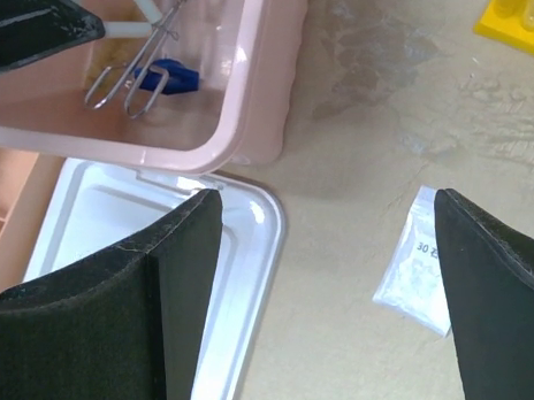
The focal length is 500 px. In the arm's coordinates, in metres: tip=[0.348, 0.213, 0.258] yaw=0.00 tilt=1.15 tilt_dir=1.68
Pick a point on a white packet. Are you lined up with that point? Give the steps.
White packet: pixel (410, 292)
Where the gripper would land if lowered vertically: (405, 241)
Gap right in the image: about 0.002 m
Gap up in the image: about -0.037 m
Image right, in the arm's axes = (cos(yaw), sin(yaw)) = (cos(0.00), sin(0.00)) = (1.000, 0.000)
Image up, in the arm's axes = (-sin(yaw), cos(yaw)) = (0.000, 1.000)
Move = gap right * image right + gap up * image up = 0.002 * (1.000, 0.000) + (-0.037) * (0.000, 1.000) = (0.002, -0.037) m
New position = tip + move = (0.348, 0.213) + (0.002, -0.037) = (0.350, 0.176) m
Length of the move = sqrt(0.002^2 + (-0.037)^2) = 0.037 m
Lined up (within 0.02 m)? 0.037 >= 0.02, so no
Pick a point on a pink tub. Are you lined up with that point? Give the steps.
Pink tub: pixel (20, 110)
Where the gripper would land if lowered vertically: (405, 241)
Gap right in the image: about -0.263 m
Gap up in the image: about 0.091 m
Image right, in the arm's axes = (cos(yaw), sin(yaw)) = (cos(0.00), sin(0.00)) = (1.000, 0.000)
Image up, in the arm's axes = (-sin(yaw), cos(yaw)) = (0.000, 1.000)
Move = gap right * image right + gap up * image up = -0.263 * (1.000, 0.000) + 0.091 * (0.000, 1.000) = (-0.263, 0.091) m
New position = tip + move = (0.348, 0.213) + (-0.263, 0.091) = (0.085, 0.304) m
Length of the move = sqrt((-0.263)^2 + 0.091^2) = 0.278 m
Lined up (within 0.02 m)? 0.278 >= 0.02, so no
